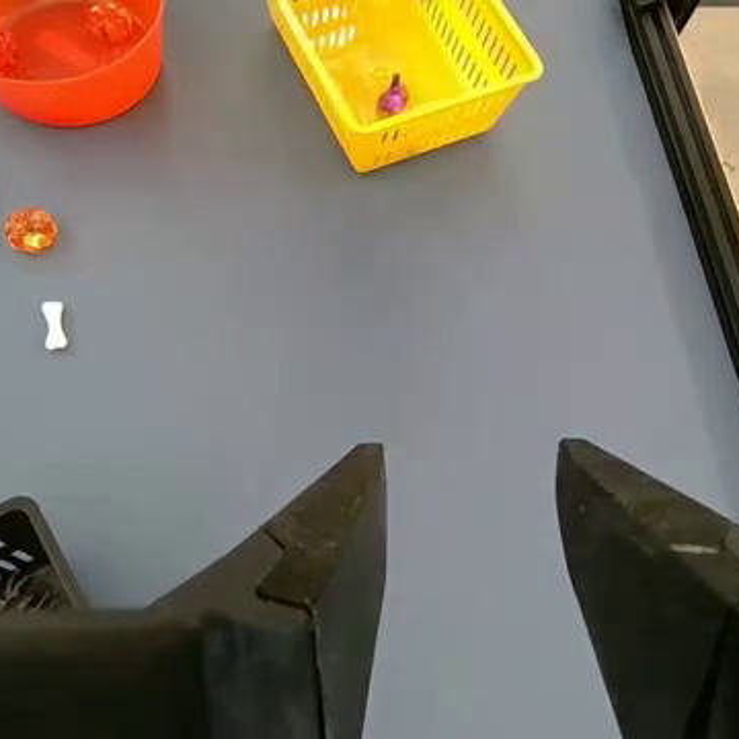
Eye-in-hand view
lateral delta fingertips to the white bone 0.182m to the left.
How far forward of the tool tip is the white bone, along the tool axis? 0.220m.
